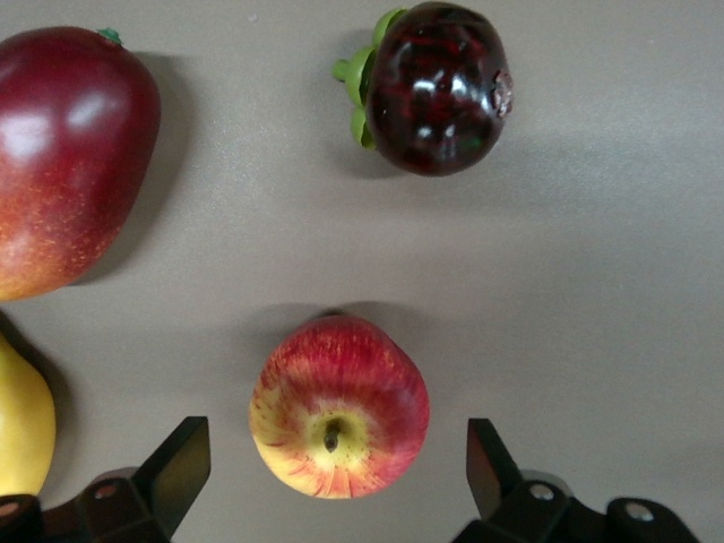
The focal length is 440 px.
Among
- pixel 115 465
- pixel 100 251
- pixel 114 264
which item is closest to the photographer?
pixel 100 251

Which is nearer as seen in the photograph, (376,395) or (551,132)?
(376,395)

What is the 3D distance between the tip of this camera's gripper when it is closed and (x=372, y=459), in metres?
0.017

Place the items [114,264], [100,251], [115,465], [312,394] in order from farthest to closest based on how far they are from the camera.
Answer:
1. [115,465]
2. [114,264]
3. [100,251]
4. [312,394]

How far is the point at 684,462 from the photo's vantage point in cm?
24.9

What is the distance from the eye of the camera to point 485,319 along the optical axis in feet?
0.738

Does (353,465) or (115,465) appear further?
(115,465)

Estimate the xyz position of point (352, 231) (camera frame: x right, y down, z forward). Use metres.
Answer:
(-0.006, -0.022, 0.212)

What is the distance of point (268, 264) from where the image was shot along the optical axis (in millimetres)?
215

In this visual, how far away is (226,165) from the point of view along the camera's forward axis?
203mm

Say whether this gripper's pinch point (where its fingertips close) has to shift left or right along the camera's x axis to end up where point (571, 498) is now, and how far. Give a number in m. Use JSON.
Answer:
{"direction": "right", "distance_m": 0.060}

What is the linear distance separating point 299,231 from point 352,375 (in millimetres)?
79

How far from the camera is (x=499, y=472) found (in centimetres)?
11.7

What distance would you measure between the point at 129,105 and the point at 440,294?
0.156m

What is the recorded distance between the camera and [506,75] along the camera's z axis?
154 mm

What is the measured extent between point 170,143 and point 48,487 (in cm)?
20.0

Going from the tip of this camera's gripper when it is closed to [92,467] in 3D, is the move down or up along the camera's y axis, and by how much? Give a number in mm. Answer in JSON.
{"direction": "down", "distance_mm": 42}

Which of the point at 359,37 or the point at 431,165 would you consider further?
the point at 359,37

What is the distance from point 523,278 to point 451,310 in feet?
0.128

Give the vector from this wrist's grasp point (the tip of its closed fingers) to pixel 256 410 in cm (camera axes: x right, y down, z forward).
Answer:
(-3.3, -0.9, 0.9)

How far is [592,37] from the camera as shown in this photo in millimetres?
196

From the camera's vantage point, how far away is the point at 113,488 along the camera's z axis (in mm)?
106

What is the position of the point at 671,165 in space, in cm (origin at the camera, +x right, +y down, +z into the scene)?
(14.8, -5.4, 21.0)

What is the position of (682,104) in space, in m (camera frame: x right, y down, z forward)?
(0.149, -0.081, 0.204)

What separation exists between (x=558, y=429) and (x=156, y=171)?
247 mm

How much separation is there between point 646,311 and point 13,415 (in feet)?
1.028

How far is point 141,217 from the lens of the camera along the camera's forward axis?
0.207 metres
